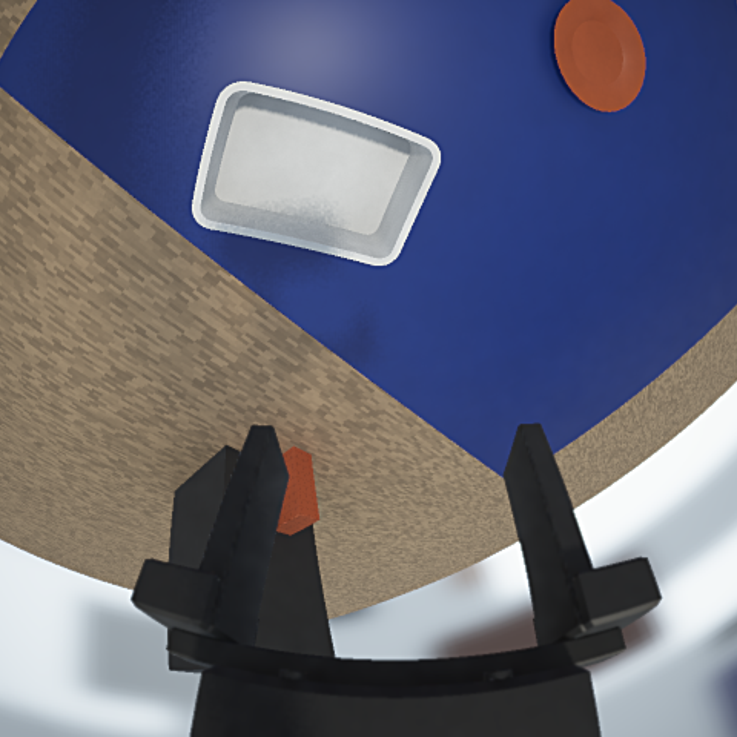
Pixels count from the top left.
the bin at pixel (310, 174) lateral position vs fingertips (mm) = left: 86
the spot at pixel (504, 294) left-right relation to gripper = right
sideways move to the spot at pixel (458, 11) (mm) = right: 65
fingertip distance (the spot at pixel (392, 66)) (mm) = 365
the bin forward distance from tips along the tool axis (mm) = 316
